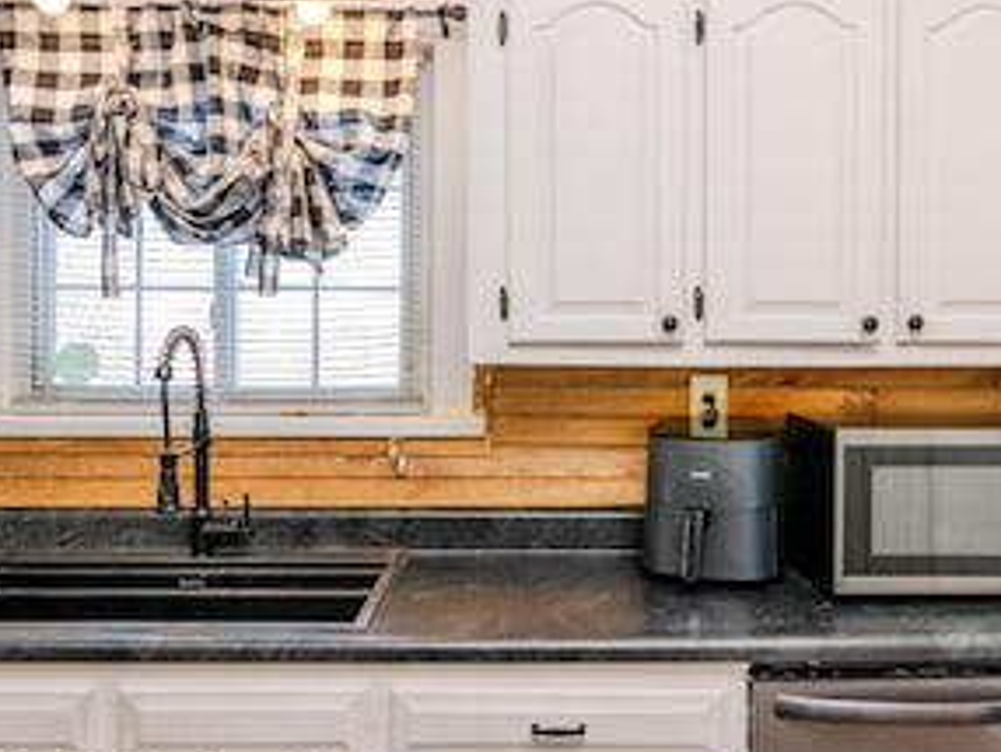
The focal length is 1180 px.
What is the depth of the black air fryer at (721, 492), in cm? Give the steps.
Edges: (683, 422), (683, 583)
Physical span ≈ 30.2 cm
Span in pixels = 583 − 422 = 161 px
Distance from the camera = focal length × physical span ÷ span in pixels = 1180 × 30.2 ÷ 161 = 221.3 cm
